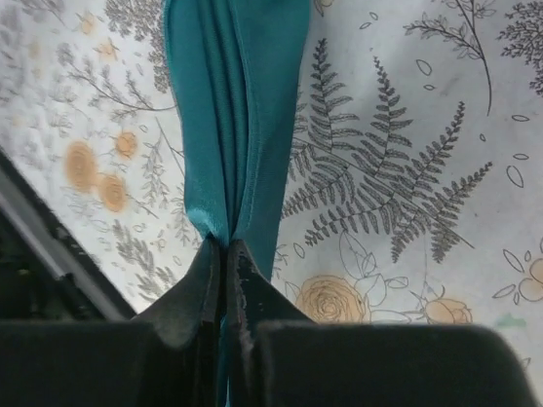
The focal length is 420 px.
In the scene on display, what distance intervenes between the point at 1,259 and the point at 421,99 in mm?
370

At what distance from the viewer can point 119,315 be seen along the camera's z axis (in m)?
0.317

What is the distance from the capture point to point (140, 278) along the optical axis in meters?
0.298

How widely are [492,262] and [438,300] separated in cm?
2.9

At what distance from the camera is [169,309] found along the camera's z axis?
84 mm

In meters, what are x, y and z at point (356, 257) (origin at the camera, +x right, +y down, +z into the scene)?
(0.042, 0.027, 0.220)

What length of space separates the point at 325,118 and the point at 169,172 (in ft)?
0.364

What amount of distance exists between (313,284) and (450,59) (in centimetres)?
12.7

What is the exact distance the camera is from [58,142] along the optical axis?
322mm

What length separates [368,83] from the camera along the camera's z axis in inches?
8.06

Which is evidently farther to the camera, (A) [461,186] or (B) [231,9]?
(A) [461,186]

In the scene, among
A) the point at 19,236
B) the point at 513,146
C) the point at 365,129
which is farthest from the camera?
the point at 19,236

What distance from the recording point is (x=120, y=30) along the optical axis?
274 millimetres

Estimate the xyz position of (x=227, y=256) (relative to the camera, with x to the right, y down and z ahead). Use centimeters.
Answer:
(-1.3, 1.6, 12.5)

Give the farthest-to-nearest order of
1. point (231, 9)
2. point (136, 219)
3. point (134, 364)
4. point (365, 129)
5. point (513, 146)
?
point (136, 219)
point (365, 129)
point (513, 146)
point (231, 9)
point (134, 364)

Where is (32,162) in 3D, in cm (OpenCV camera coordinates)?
(-20.6, -3.6, 34.2)

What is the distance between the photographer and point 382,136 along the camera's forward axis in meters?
0.205

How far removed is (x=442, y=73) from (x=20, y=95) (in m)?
0.326

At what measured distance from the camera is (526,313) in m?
0.189

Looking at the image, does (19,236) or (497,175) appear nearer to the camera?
(497,175)

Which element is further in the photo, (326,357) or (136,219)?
(136,219)

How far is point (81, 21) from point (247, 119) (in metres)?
0.215

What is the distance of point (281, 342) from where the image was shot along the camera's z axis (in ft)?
0.111
